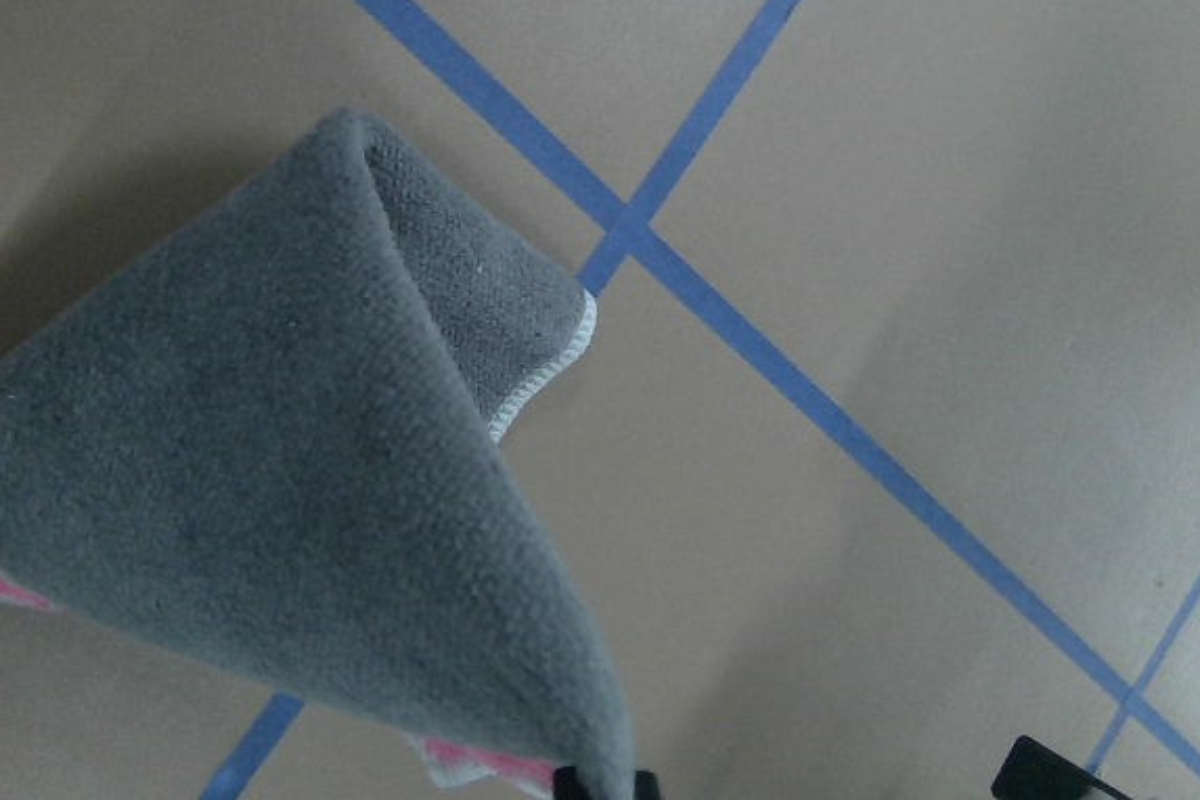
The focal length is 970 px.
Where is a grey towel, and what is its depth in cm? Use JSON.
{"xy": [235, 459], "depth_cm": 18.6}
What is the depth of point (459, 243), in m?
0.241
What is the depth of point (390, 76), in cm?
24.3
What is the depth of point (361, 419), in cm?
18.2
